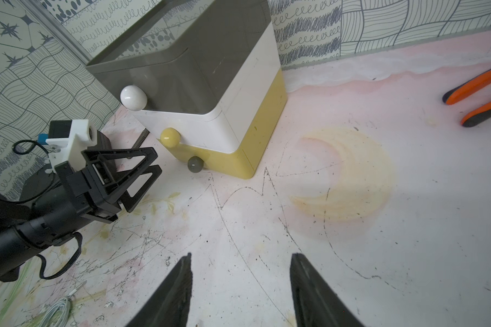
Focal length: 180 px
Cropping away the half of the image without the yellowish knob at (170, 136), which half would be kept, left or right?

Left.

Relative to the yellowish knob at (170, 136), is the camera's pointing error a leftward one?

No.

